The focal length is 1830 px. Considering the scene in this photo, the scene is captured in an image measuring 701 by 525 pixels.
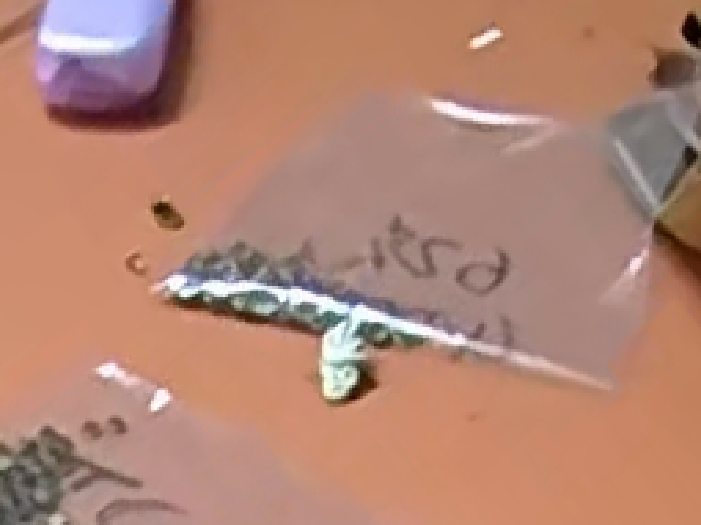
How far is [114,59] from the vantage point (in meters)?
0.644

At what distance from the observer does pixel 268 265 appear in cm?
56.1

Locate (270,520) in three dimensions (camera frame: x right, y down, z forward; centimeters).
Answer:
(-2.0, 6.5, 46.2)

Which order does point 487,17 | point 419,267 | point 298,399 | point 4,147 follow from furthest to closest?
point 487,17 → point 4,147 → point 419,267 → point 298,399

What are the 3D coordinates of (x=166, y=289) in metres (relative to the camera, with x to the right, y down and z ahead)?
(-0.055, 0.008, 0.551)

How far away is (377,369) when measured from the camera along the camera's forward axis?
52.3 centimetres

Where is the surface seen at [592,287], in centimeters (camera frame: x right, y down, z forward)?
(7.4, 0.8, 55.9)

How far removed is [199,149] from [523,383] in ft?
0.582

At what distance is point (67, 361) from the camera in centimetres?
52.5

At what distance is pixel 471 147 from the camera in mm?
638

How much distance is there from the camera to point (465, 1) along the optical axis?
0.756m

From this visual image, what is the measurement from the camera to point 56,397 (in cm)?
50.9

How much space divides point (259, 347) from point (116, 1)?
0.198m

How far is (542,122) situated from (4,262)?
19.8cm

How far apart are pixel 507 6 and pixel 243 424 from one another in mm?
307

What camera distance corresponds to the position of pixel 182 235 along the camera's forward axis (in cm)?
58.6

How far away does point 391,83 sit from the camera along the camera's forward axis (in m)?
0.685

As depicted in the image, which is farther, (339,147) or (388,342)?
(339,147)

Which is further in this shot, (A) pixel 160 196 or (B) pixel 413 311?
(A) pixel 160 196

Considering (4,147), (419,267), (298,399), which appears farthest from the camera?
(4,147)

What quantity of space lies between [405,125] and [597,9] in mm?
129

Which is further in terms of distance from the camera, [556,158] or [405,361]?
[556,158]

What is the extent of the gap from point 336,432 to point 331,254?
0.098 meters
